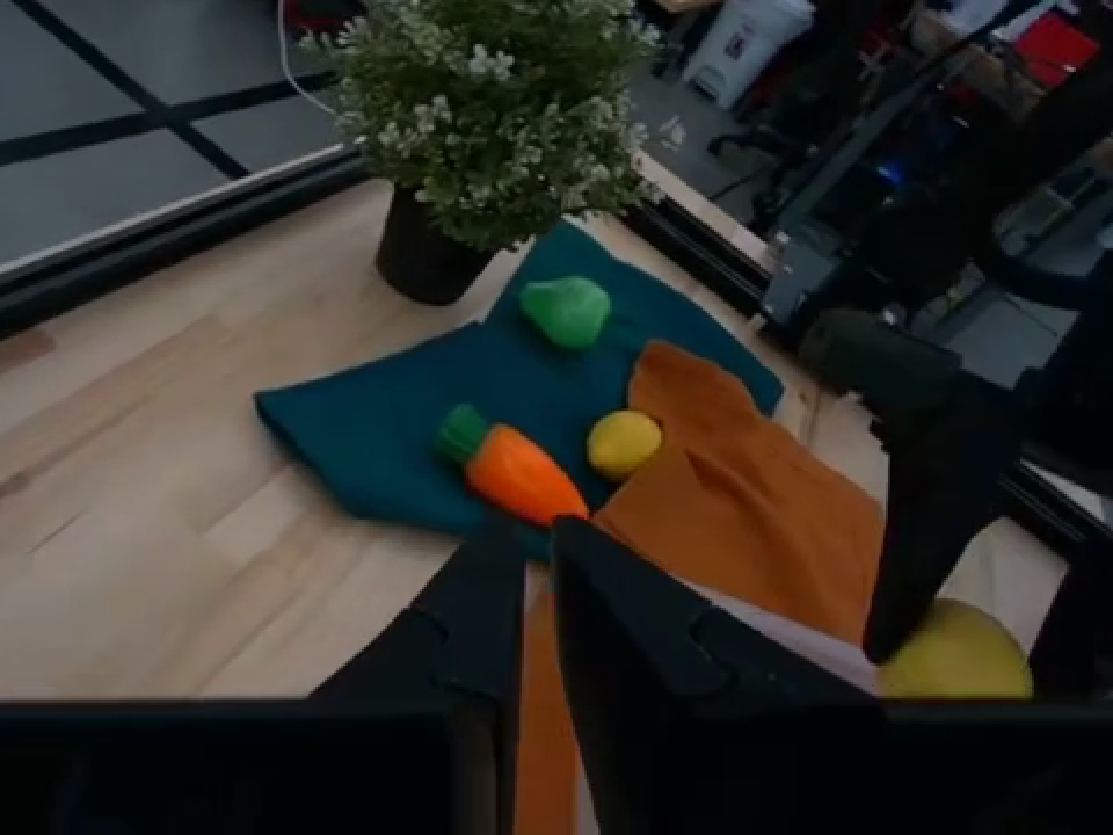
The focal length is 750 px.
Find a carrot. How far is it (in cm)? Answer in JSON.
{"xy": [513, 474], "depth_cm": 38.5}
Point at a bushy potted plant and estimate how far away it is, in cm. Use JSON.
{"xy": [481, 114], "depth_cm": 37.1}
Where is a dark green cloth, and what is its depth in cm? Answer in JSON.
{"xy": [358, 418], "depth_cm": 39.4}
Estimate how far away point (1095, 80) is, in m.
0.43
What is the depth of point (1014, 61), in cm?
212.0
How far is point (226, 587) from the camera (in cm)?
31.6
